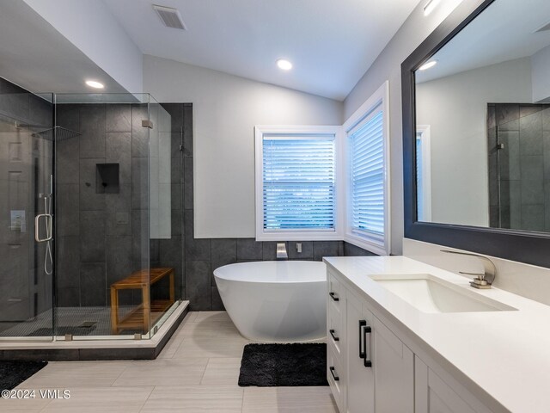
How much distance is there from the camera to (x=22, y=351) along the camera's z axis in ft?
7.11

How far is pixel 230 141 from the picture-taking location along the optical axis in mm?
3234

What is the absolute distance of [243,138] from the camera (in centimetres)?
324

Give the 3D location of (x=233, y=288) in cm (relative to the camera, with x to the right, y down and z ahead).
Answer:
(-36, 71, 239)

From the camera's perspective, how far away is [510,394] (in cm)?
46

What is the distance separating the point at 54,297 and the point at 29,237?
2.06 feet

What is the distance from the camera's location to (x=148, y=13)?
2.41 metres

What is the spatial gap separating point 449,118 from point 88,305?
133 inches

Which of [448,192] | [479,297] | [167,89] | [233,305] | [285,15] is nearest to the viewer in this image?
[479,297]

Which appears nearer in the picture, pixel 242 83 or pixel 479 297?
pixel 479 297

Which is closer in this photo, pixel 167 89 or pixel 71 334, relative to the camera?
pixel 71 334

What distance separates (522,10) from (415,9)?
0.86 metres

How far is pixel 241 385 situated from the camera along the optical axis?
188 cm

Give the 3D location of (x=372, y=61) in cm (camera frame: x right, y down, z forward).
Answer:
(84, -125, 238)

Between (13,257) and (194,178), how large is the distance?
1846 mm

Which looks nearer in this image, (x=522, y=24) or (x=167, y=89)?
(x=522, y=24)

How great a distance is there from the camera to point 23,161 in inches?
103

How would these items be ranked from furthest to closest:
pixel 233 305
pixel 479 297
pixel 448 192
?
pixel 233 305 > pixel 448 192 > pixel 479 297

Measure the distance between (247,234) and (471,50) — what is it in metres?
2.55

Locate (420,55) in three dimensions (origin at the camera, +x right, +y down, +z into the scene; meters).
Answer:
(0.88, -0.91, 1.67)

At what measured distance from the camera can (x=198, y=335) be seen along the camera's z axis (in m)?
2.62

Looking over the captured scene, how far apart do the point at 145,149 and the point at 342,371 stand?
2.41m

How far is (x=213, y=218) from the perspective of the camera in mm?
3229
